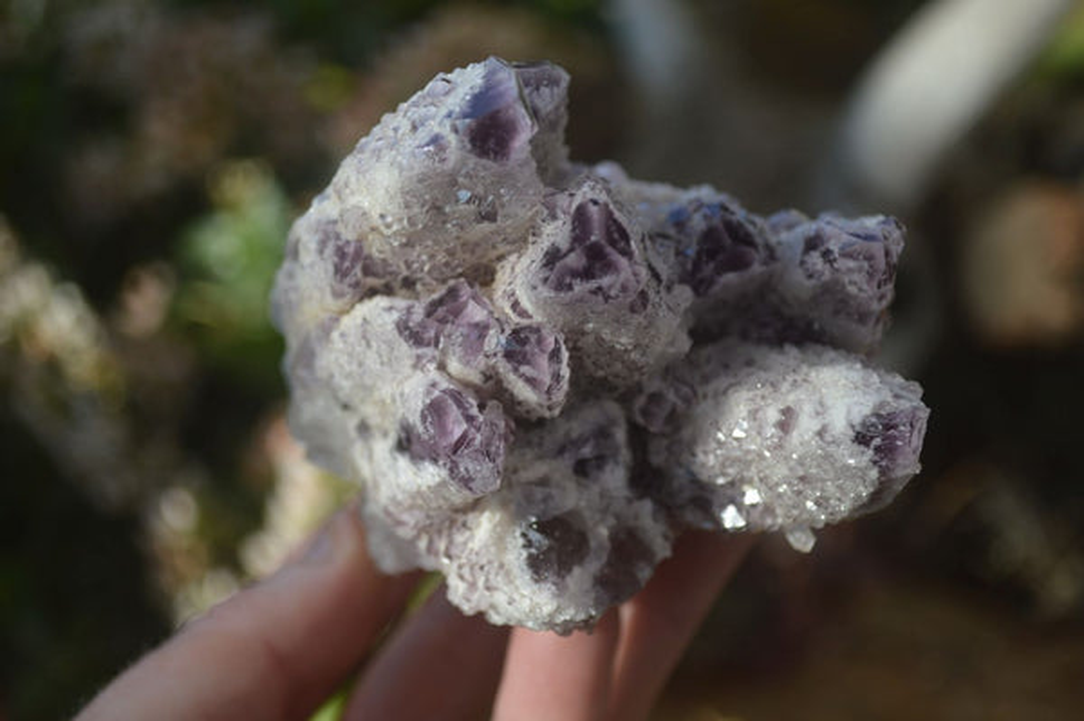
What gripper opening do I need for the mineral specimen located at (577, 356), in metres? Roughly 0.090 m
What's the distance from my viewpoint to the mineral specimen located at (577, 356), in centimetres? Roughly 22.0 cm
